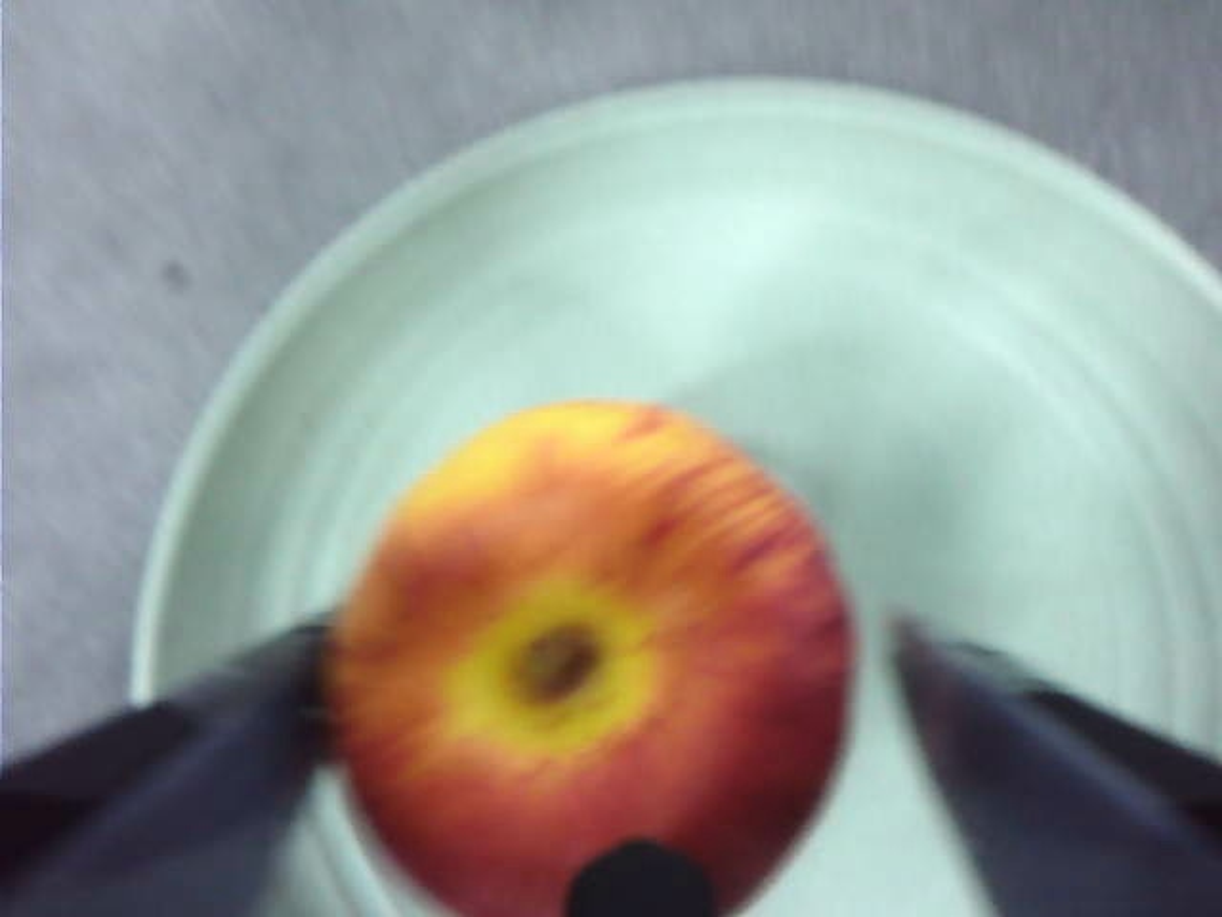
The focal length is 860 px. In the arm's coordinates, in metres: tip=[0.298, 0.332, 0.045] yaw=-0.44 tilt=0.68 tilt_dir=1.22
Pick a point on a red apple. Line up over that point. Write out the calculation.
Red apple: at (590, 650)
Spot straight below the gripper: (625, 622)
Offset right in the image ≈ -0.002 m
Offset up in the image ≈ -0.007 m
Image right, in the arm's axes = (cos(yaw), sin(yaw)) = (cos(-0.44), sin(-0.44)) = (0.905, -0.426)
Image up, in the arm's axes = (-sin(yaw), cos(yaw)) = (0.426, 0.905)
Move = offset right × image right + offset up × image up = -0.002 × (0.905, -0.426) + (-0.007) × (0.426, 0.905) = (-0.005, -0.005) m
Goal = tip + move = (0.298, 0.332) + (-0.005, -0.005) = (0.293, 0.327) m
Distance to move = √((-0.005)² + (-0.005)²) = 0.007 m
Lined up to begin with (within 0.02 m)? 0.007 < 0.02, so yes
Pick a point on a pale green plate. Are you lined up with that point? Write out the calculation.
Pale green plate: at (917, 342)
Spot straight below the gripper: (625, 622)
Offset right in the image ≈ 0.055 m
Offset up in the image ≈ 0.057 m
Image right, in the arm's axes = (cos(yaw), sin(yaw)) = (cos(-0.44), sin(-0.44)) = (0.905, -0.426)
Image up, in the arm's axes = (-sin(yaw), cos(yaw)) = (0.426, 0.905)
Move = offset right × image right + offset up × image up = 0.055 × (0.905, -0.426) + 0.057 × (0.426, 0.905) = (0.074, 0.028) m
Goal = tip + move = (0.298, 0.332) + (0.074, 0.028) = (0.372, 0.360) m
Distance to move = √(0.074² + 0.028²) = 0.079 m
Lined up (within 0.02 m)? 0.079 ≥ 0.02, so no
